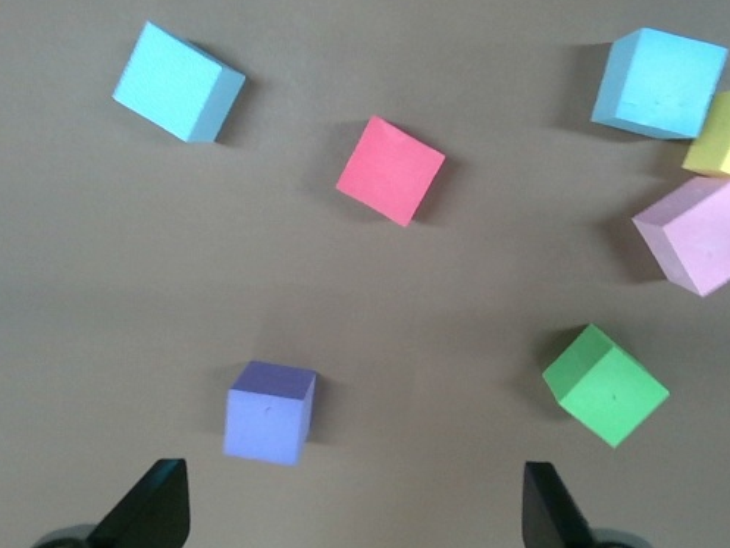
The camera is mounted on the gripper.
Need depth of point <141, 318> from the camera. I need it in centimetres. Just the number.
51.3

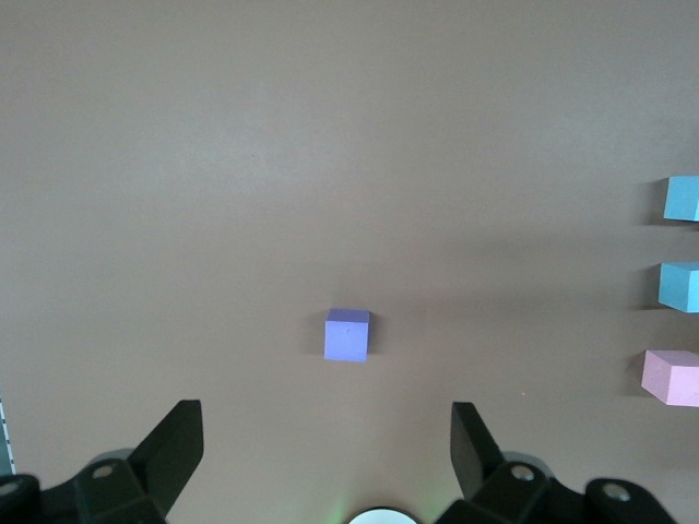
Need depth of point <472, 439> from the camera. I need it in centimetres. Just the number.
12.4

